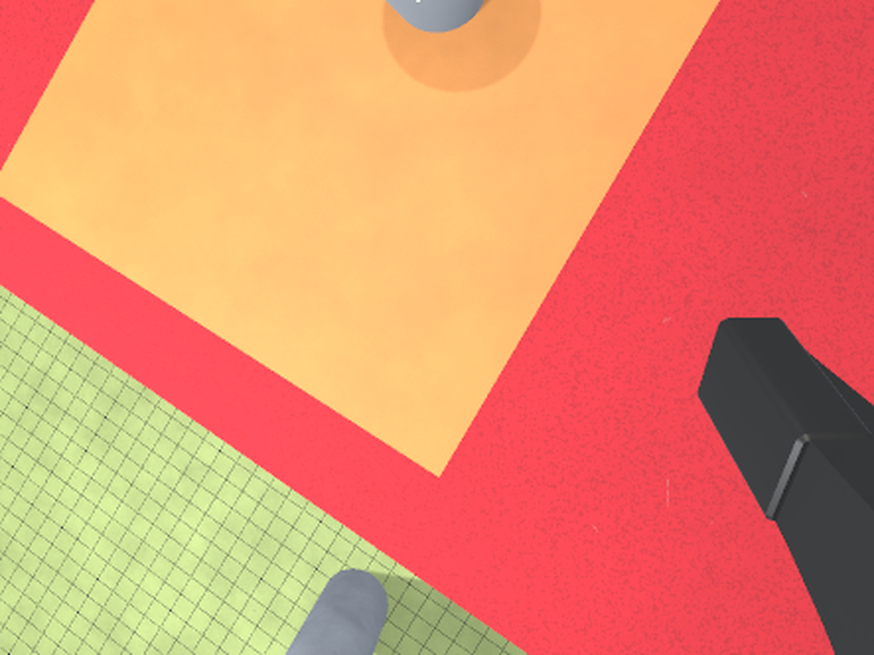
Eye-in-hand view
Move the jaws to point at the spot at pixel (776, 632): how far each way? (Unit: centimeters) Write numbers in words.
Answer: Right: twenty centimetres, then down: twenty-eight centimetres.
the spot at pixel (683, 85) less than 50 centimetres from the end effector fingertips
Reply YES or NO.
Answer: YES.
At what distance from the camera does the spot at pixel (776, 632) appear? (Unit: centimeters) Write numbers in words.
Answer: Thirty-seven centimetres.
